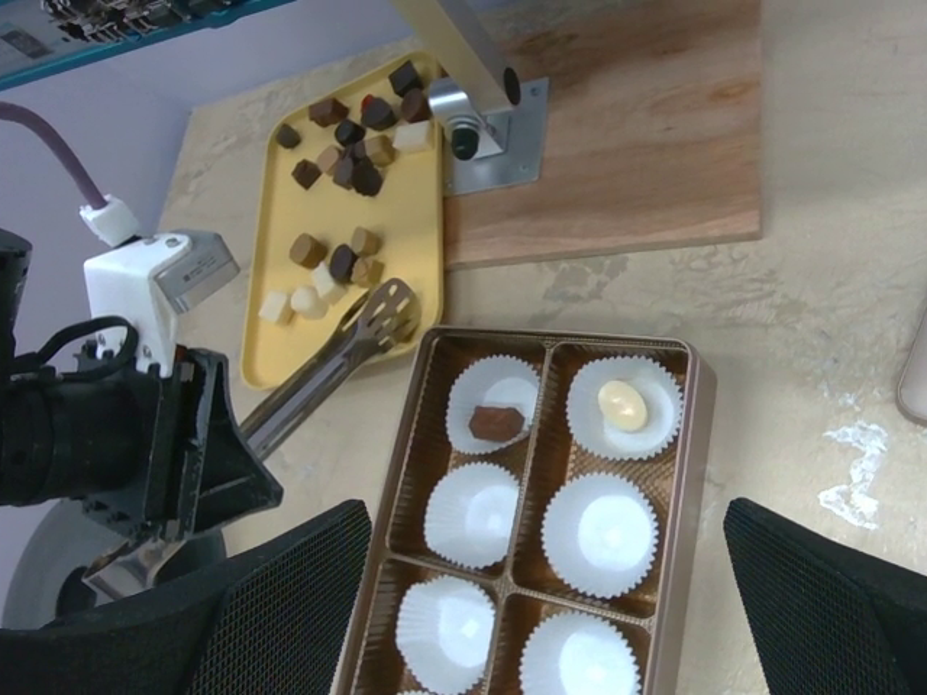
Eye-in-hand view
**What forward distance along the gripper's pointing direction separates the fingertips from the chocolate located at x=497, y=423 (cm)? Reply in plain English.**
Projected onto the approach axis, the distance from the fingertips to the chocolate located at x=497, y=423 comes to 21.3 cm.

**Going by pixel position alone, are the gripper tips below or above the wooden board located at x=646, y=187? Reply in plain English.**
In the picture, the gripper tips are below the wooden board located at x=646, y=187.

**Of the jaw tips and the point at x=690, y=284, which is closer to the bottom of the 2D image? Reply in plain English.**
The jaw tips are closer to the bottom edge than the point at x=690, y=284.

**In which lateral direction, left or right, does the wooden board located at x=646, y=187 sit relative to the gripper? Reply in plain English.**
The lateral correction needed for the wooden board located at x=646, y=187 is to the right.

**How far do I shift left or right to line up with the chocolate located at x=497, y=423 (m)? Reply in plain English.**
Relative to the jaws, the side-to-side position of the chocolate located at x=497, y=423 is 0.037 m left.

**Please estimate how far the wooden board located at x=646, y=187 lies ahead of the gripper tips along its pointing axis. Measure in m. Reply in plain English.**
To be level with the wooden board located at x=646, y=187, the gripper must still advance 0.339 m.

